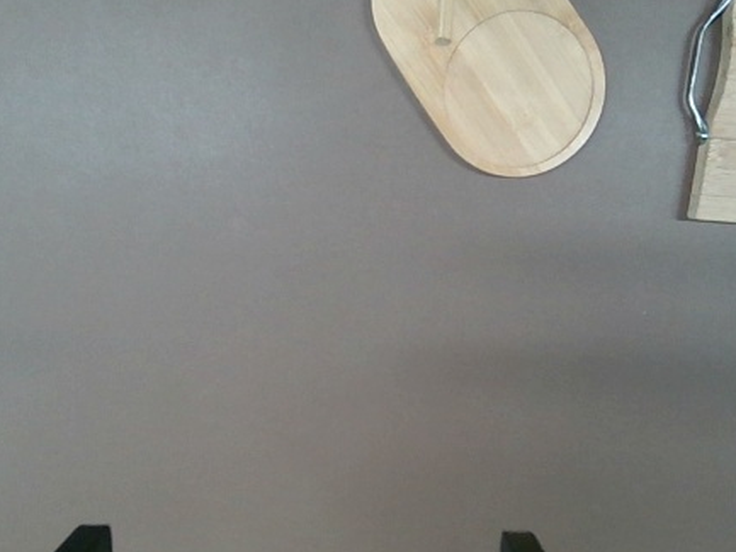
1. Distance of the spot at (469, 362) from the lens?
Around 58.1 cm
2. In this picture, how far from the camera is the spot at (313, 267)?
Around 56.7 cm
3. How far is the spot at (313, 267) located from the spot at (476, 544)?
Around 30.3 cm
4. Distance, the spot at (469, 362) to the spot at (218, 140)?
Around 28.7 cm
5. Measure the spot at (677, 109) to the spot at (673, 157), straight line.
Around 3.8 cm
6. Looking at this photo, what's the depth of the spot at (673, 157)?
Around 55.5 cm
